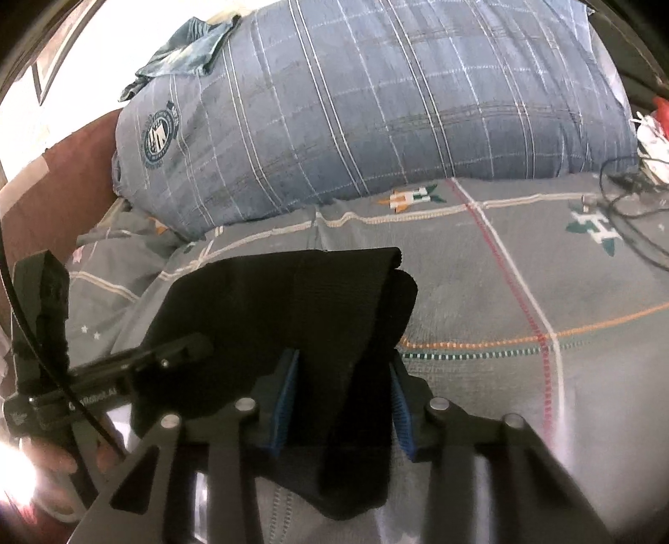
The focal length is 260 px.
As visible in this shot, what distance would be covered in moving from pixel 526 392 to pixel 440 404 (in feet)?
0.347

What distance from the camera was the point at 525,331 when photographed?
5.76 inches

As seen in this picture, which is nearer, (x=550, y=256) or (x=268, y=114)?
(x=550, y=256)

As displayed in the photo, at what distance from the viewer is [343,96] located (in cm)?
34.6

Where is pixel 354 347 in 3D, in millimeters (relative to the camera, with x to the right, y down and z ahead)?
(8, 31, 104)

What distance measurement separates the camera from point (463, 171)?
36.2 centimetres

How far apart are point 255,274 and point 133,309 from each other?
0.388 m

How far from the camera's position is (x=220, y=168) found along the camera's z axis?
43.8 cm

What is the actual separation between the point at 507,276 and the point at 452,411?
16.4cm

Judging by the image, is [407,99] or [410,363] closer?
[410,363]

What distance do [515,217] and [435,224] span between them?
0.310 feet

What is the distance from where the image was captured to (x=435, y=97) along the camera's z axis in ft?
1.024

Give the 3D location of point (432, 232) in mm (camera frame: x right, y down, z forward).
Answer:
(102, -42, 256)

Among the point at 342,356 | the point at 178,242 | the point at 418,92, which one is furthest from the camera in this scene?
the point at 178,242

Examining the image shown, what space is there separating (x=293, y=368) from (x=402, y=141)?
37.7 cm

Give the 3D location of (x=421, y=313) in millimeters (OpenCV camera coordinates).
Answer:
(66, 31, 189)

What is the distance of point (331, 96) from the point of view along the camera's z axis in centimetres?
34.9

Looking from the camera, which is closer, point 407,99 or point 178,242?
point 407,99

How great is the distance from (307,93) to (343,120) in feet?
0.263

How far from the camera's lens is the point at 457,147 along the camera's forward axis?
343 millimetres

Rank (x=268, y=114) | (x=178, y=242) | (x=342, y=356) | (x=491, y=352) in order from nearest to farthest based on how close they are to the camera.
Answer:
(x=342, y=356) < (x=491, y=352) < (x=268, y=114) < (x=178, y=242)

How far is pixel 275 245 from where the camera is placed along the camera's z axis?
13.72 inches

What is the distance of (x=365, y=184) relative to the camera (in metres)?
0.417
